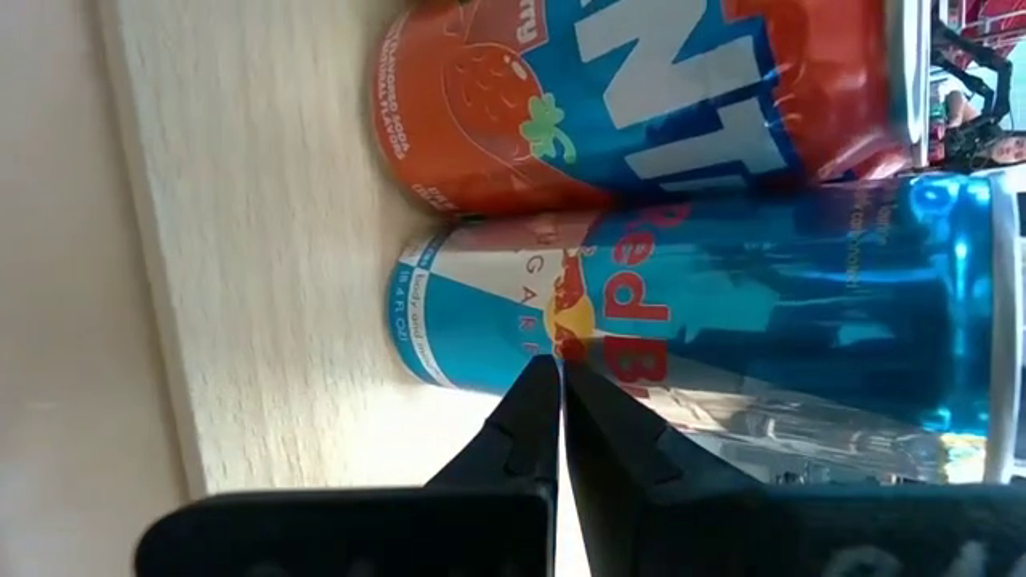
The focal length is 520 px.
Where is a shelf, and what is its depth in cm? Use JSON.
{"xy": [242, 241], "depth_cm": 12.1}
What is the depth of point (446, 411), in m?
0.174
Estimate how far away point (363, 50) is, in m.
0.142
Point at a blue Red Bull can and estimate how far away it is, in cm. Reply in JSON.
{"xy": [690, 322], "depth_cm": 9.5}
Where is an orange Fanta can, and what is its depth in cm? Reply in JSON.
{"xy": [626, 103], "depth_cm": 9.3}
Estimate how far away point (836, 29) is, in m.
0.074
